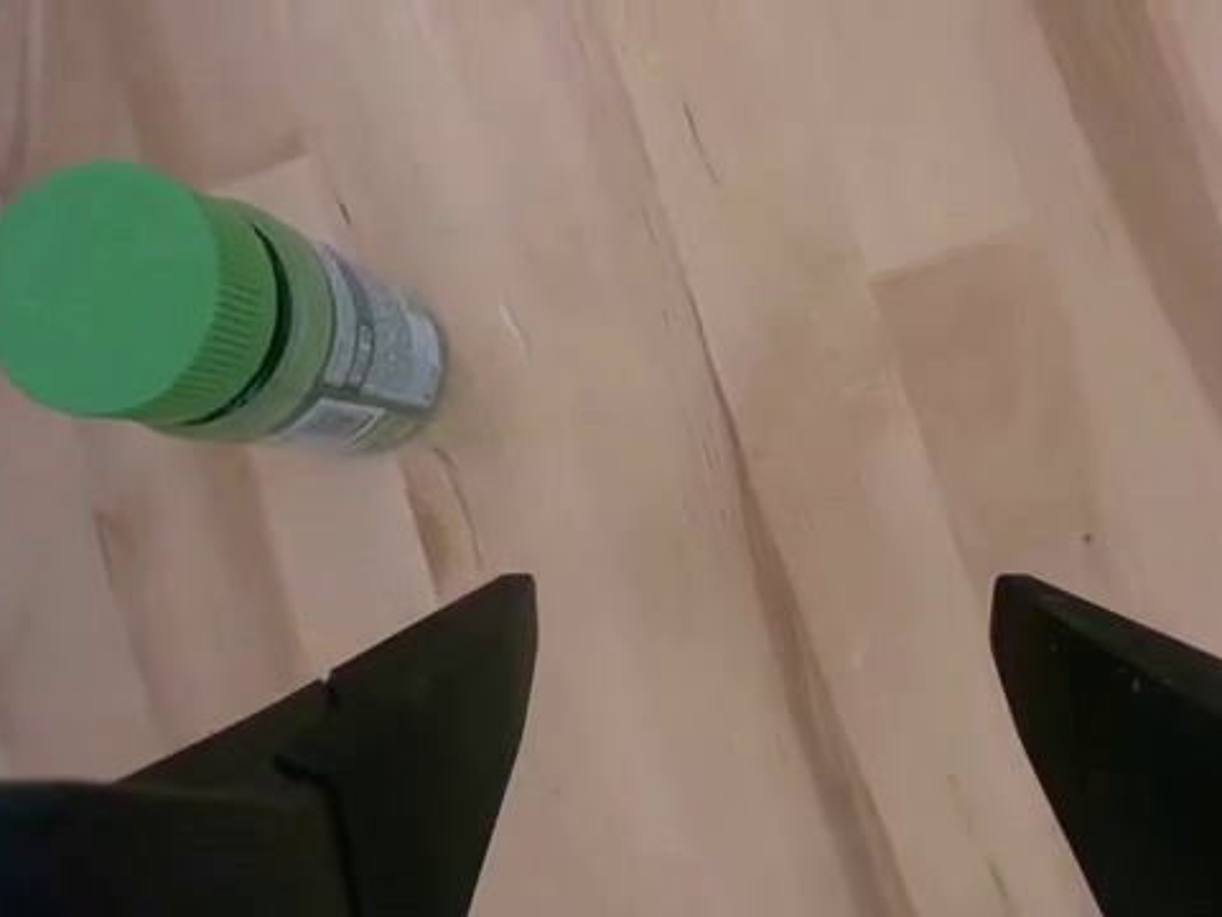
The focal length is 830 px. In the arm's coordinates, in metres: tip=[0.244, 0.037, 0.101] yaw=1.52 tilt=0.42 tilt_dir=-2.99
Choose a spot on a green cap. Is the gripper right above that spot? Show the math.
Green cap: at (128, 289)
Where the gripper would land: (773, 553)
Error right in the picture ≈ -0.105 m
Error up in the picture ≈ 0.048 m
Picture right, in the arm's axes = (cos(yaw), sin(yaw)) = (cos(1.52), sin(1.52)) = (0.051, 0.999)
Picture up, in the arm's axes = (-sin(yaw), cos(yaw)) = (-0.999, 0.051)
Move = error right · picture right + error up · picture up = -0.105 · (0.051, 0.999) + 0.048 · (-0.999, 0.051) = (-0.053, -0.102) m
Target = tip + move = (0.244, 0.037) + (-0.053, -0.102) = (0.191, -0.065) m
Distance to move = √((-0.053)² + (-0.102)²) = 0.115 m
Lined up (within 0.02 m)? 0.115 ≥ 0.02, so no
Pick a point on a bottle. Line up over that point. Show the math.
Bottle: at (179, 319)
Where the gripper would land: (773, 553)
Error right in the picture ≈ -0.096 m
Error up in the picture ≈ 0.042 m
Picture right, in the arm's axes = (cos(yaw), sin(yaw)) = (cos(1.52), sin(1.52)) = (0.051, 0.999)
Picture up, in the arm's axes = (-sin(yaw), cos(yaw)) = (-0.999, 0.051)
Move = error right · picture right + error up · picture up = -0.096 · (0.051, 0.999) + 0.042 · (-0.999, 0.051) = (-0.047, -0.094) m
Target = tip + move = (0.244, 0.037) + (-0.047, -0.094) = (0.197, -0.057) m
Distance to move = √((-0.047)² + (-0.094)²) = 0.105 m
Lined up already (within 0.02 m)? 0.105 ≥ 0.02, so no
